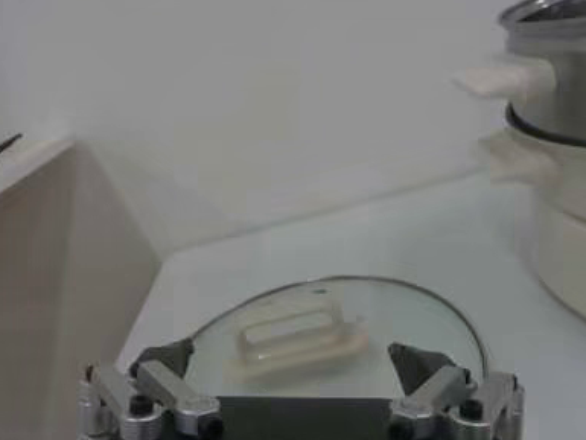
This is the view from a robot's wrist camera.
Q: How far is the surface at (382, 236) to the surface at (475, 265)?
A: 12.6 centimeters
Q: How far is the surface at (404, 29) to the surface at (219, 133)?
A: 26.3 centimeters
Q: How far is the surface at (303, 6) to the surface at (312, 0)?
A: 1.3 centimeters
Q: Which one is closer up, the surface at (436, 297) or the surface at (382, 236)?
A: The surface at (436, 297)
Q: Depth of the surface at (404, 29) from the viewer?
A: 60.9 centimeters
